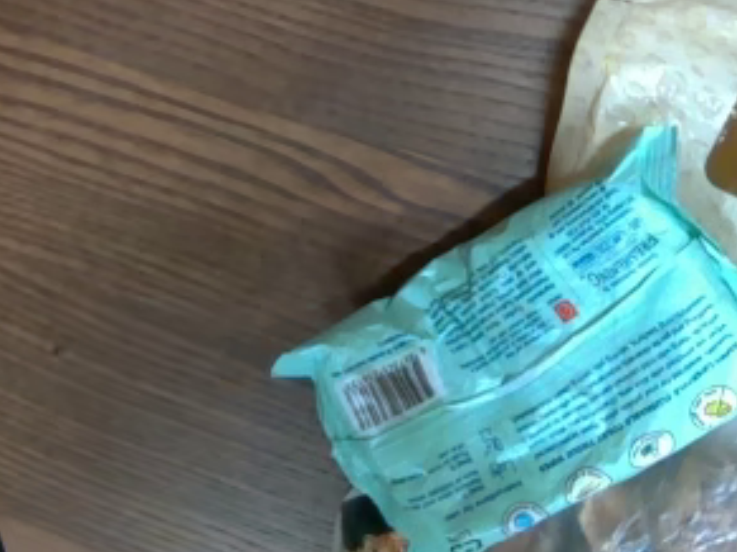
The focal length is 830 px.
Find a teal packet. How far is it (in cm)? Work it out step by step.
Position in the image: (576, 343)
Edges: (354, 482), (720, 255)
Apparent span = √((720 - 354)² + (482 - 255)²) = 431 px
Physical span ≈ 11.4 cm
Distance from the camera = focal length · physical span / apparent span = 830 · 11.4 / 431 = 22.0 cm
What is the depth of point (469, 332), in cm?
22.5
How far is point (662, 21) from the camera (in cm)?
21.7
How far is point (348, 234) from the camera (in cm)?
26.1
